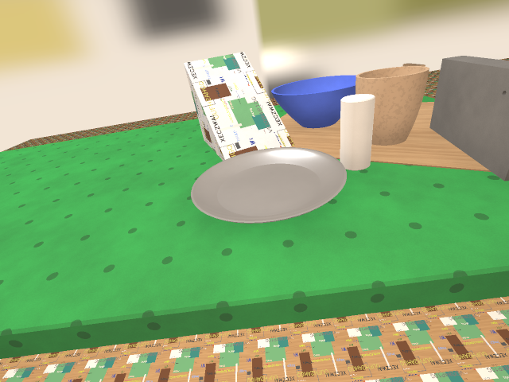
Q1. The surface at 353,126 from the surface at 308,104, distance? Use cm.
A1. 13.4

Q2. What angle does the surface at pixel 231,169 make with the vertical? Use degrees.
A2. 67

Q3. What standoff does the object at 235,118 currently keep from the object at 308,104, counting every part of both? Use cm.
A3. 1.1

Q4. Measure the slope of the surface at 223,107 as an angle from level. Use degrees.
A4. 41

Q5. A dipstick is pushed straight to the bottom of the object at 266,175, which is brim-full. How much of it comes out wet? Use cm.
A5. 1.2

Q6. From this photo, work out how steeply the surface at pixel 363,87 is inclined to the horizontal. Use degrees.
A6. 88

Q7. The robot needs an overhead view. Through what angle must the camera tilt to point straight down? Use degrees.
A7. 61

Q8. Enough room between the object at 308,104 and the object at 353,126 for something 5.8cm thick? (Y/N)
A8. Y

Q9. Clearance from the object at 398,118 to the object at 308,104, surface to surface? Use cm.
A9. 1.9

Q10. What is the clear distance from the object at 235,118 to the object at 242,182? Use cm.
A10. 1.6

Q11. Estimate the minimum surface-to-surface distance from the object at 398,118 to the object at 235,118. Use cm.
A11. 8.9

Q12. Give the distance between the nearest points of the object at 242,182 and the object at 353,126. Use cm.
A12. 0.8

